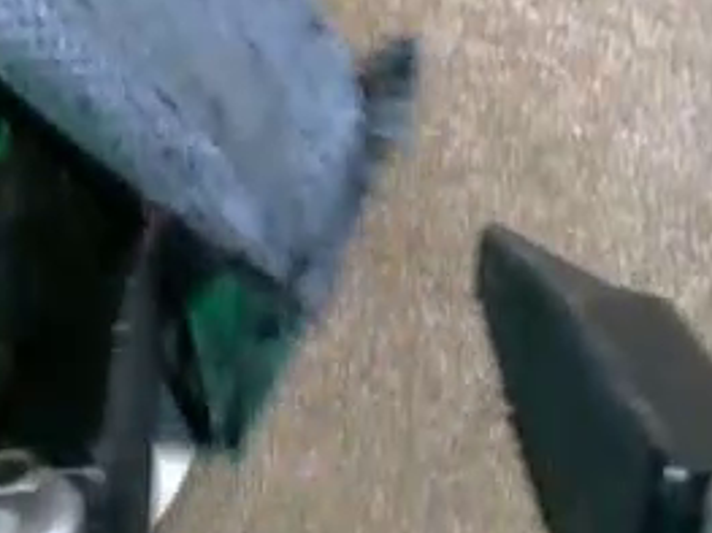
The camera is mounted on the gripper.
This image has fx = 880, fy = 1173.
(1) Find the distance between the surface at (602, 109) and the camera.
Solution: 34.7 centimetres
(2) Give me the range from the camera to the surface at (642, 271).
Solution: 32.6 centimetres
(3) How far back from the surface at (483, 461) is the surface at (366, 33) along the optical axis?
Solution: 6.0 centimetres
